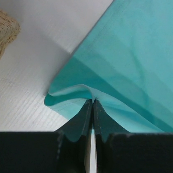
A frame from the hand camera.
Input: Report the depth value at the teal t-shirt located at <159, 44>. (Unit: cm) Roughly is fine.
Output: 23cm
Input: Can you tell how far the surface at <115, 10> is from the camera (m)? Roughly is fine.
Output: 0.20m
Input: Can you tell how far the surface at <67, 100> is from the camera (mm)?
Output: 216mm
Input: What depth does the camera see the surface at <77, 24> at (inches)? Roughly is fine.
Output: 8in
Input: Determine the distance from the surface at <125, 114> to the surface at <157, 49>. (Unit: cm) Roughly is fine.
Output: 11cm
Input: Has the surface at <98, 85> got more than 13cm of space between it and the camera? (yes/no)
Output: yes
